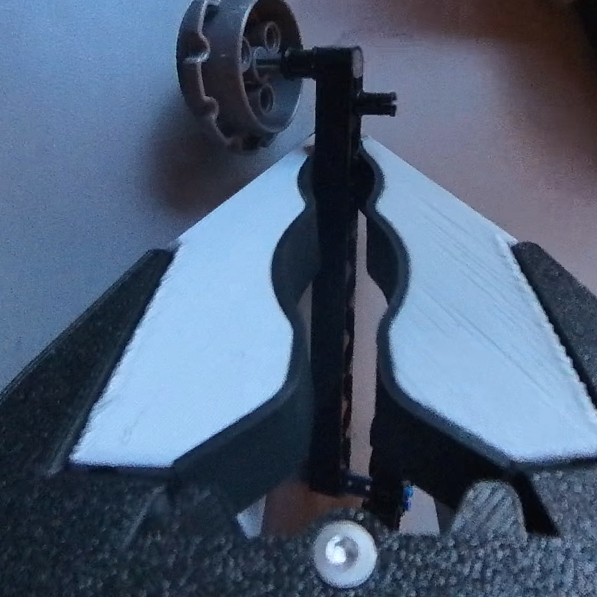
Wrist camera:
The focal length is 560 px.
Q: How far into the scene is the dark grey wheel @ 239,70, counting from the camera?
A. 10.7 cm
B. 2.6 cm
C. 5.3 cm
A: A
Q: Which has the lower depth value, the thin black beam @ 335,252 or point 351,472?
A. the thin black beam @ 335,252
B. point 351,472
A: A
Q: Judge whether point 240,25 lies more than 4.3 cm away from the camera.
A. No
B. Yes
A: B
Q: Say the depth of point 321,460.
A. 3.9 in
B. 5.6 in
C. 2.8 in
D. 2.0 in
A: B
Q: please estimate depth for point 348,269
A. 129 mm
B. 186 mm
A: A
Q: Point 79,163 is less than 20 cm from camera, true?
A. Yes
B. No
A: A
